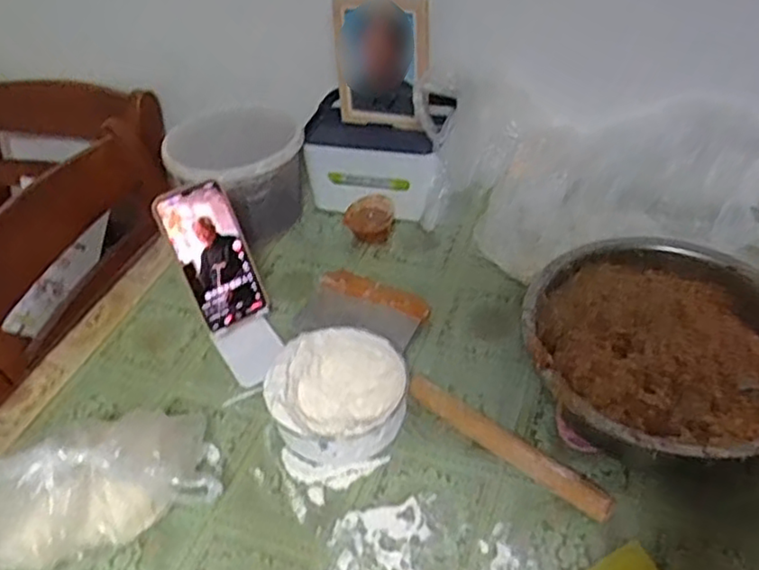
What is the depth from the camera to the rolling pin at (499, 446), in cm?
66.3
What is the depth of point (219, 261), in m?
0.735
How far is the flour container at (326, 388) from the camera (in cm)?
69.1
